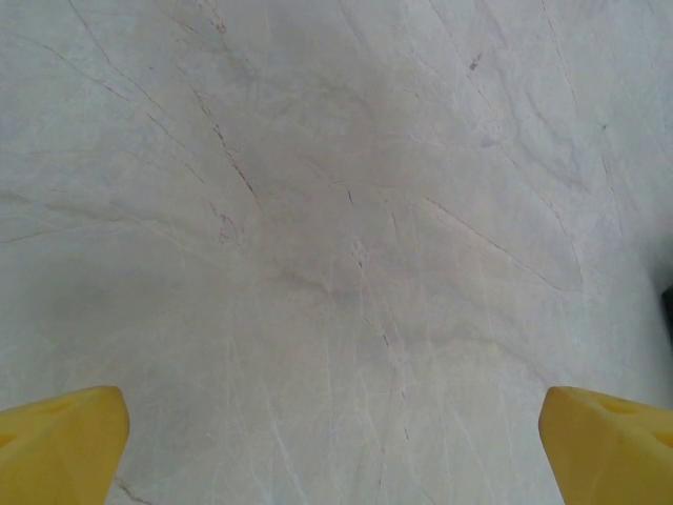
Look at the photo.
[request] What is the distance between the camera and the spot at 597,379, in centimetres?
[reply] 23.0
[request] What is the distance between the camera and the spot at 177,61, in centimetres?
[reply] 14.0
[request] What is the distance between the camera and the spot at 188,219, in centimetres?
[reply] 13.6
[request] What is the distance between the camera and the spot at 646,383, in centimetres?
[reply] 25.2
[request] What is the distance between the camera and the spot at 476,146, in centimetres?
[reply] 20.4
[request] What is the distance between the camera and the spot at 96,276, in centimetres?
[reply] 12.2
